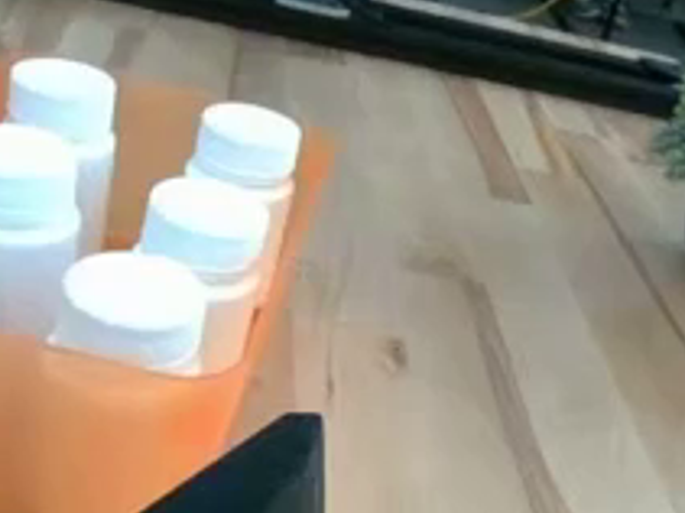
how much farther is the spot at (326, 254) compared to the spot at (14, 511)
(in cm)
19.1cm

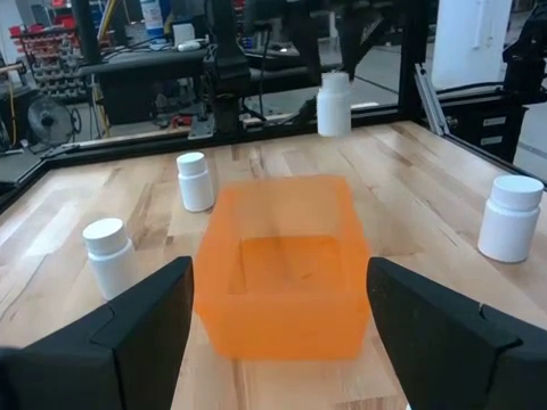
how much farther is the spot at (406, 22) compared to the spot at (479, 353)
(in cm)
63.6cm

